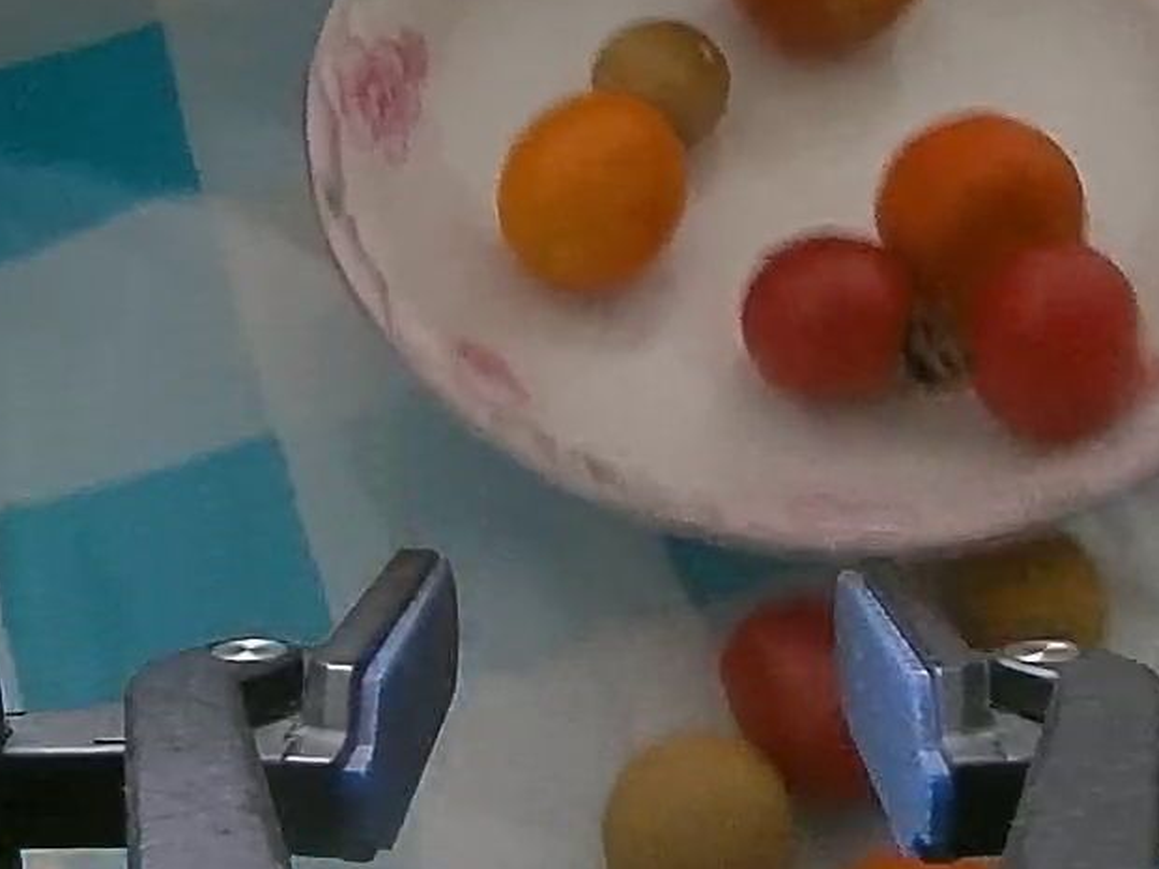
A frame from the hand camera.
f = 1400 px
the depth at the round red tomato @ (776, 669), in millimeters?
196 mm.
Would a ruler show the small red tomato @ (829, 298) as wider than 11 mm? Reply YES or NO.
YES.
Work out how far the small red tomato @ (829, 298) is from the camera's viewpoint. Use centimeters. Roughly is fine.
22 cm.
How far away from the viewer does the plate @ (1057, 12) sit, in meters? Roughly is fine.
0.29 m.
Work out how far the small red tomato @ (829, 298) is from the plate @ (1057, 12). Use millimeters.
105 mm.
